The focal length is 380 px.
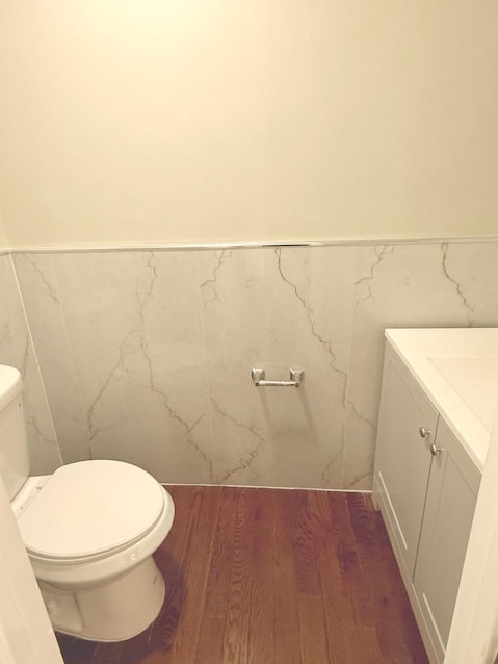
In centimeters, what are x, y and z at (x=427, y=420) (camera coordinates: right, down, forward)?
(49, 24, 109)

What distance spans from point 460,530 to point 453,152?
1058mm

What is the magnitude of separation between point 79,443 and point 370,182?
1.58 metres

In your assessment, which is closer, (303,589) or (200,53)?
(200,53)

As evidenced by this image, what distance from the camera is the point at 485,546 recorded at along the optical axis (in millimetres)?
459

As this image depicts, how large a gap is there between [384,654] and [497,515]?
1.10 metres

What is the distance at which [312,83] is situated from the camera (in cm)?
111

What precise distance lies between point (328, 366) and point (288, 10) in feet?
3.85

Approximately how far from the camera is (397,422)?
135cm

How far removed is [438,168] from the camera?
3.93ft

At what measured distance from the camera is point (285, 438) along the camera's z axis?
165cm

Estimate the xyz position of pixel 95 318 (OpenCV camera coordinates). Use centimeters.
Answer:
(-60, -6, 147)

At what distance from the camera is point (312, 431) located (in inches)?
64.1

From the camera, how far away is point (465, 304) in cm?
140

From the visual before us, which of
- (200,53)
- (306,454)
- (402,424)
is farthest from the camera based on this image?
(306,454)

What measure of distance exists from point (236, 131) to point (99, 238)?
613 millimetres

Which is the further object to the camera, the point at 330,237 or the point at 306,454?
the point at 306,454

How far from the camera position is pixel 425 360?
4.04ft

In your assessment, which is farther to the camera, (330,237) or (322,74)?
(330,237)

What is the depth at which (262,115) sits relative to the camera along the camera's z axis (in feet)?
3.80

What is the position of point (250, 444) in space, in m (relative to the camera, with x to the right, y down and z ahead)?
(0.00, 0.47, 1.68)

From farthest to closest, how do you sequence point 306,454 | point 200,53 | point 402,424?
point 306,454, point 402,424, point 200,53

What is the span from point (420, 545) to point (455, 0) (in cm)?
156
